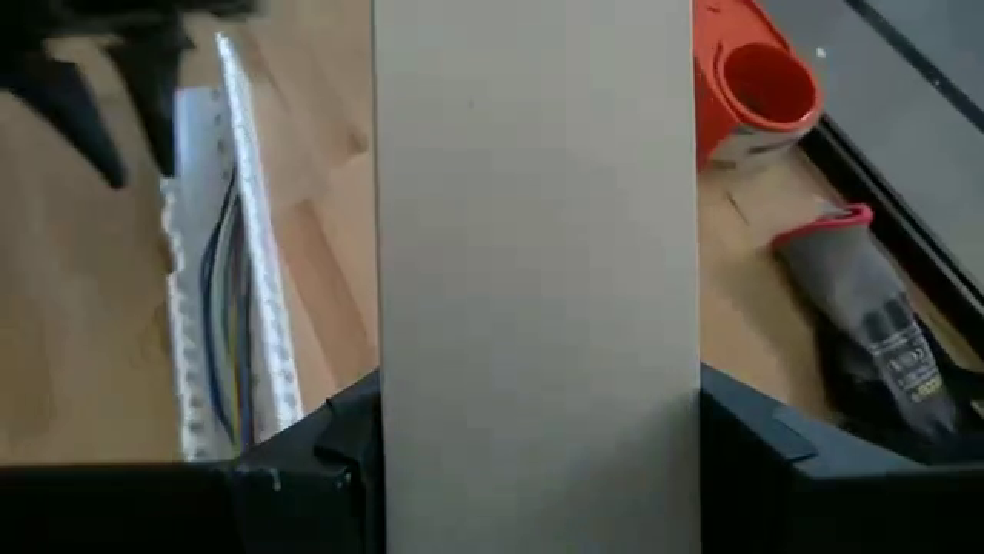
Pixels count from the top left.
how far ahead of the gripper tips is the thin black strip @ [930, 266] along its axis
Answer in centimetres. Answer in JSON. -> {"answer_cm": 23.7}
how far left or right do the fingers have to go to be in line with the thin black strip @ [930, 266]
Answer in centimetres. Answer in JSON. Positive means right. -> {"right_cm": 30.2}
